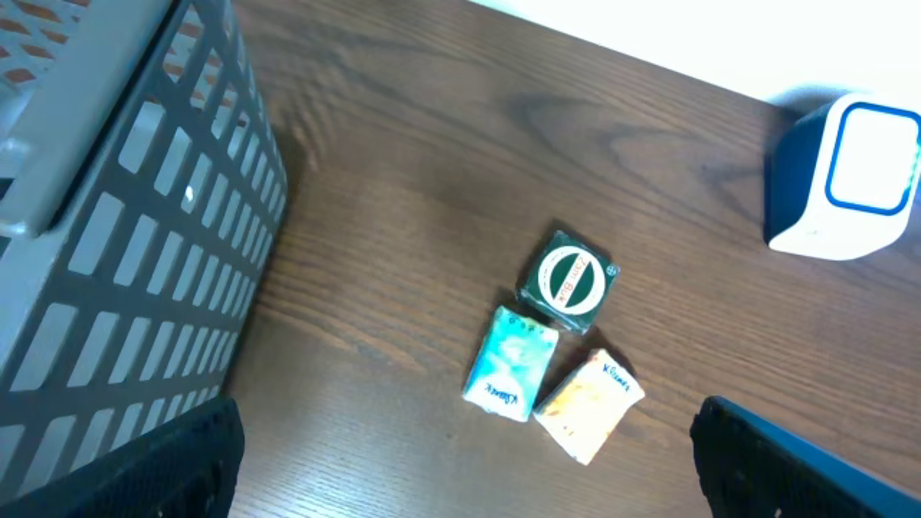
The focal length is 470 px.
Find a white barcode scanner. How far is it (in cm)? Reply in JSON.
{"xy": [842, 174], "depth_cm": 37.2}
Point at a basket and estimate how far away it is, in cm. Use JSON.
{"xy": [146, 177], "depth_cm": 16.4}
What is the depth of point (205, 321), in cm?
26.8
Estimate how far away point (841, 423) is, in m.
0.402
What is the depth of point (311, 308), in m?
0.377
